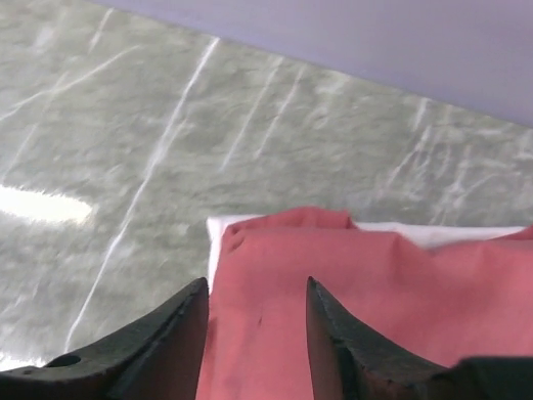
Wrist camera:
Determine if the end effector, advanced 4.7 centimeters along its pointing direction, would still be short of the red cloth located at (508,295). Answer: Yes
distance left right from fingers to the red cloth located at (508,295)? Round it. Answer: 0.17 meters to the right
